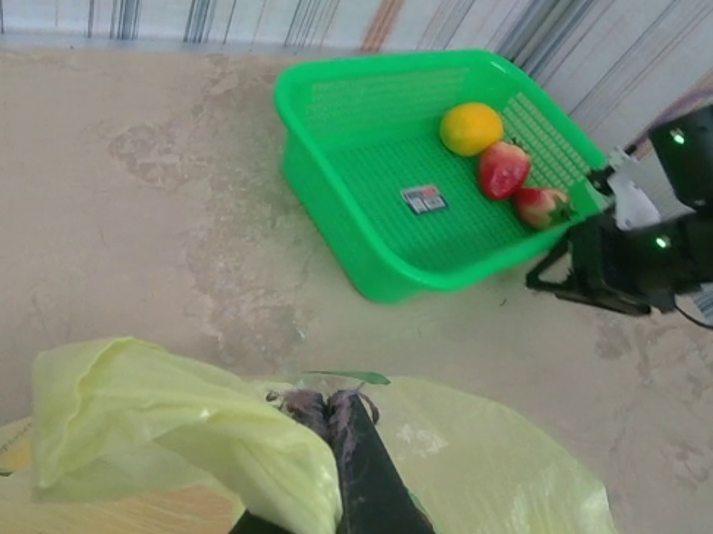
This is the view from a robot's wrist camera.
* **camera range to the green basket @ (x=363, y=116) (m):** 0.64
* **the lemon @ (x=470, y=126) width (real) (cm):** 7
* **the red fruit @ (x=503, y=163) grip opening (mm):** 54
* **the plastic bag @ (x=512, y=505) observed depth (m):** 0.27
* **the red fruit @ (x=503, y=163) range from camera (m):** 0.67
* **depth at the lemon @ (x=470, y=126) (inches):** 27
